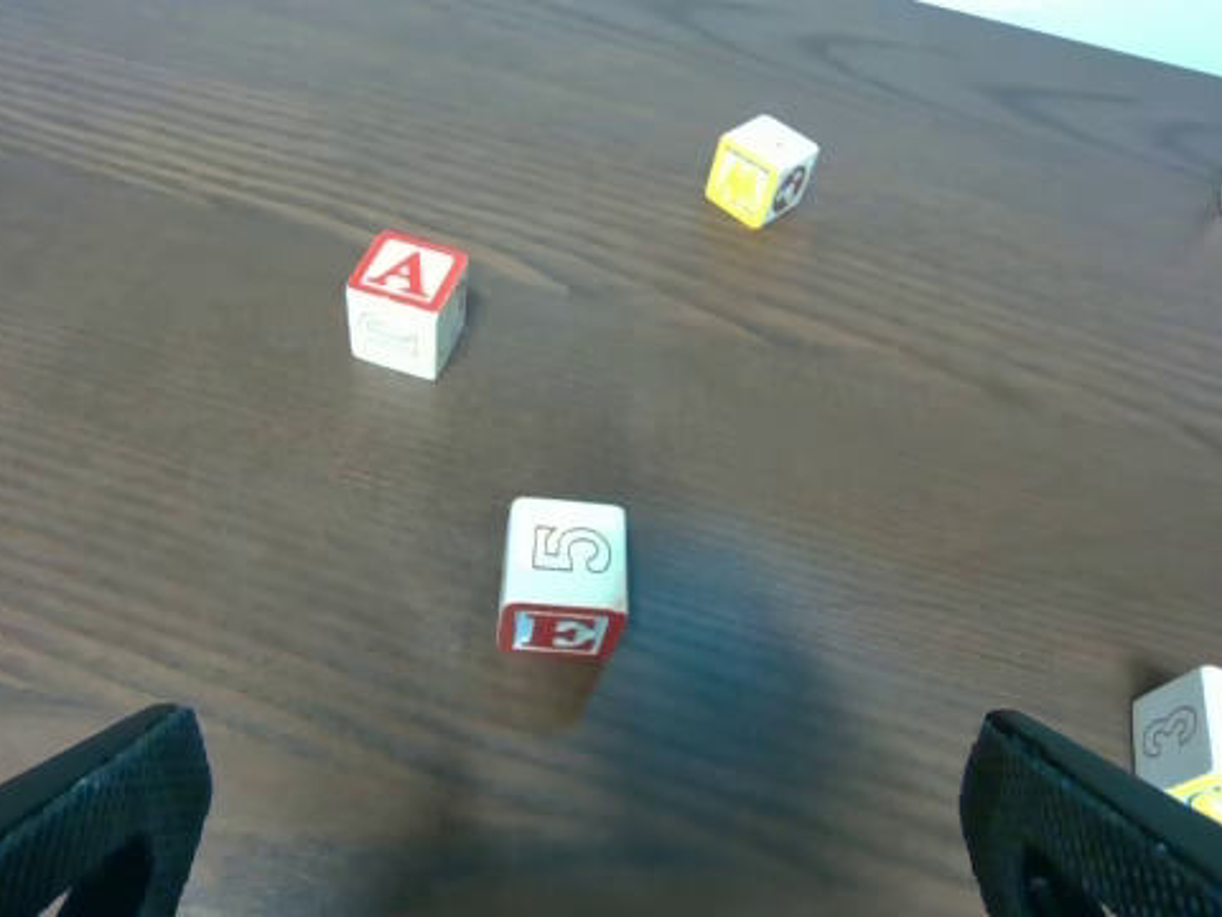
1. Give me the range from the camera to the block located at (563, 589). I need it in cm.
About 19.8 centimeters from the camera.
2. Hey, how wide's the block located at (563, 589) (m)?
Close to 0.029 meters.
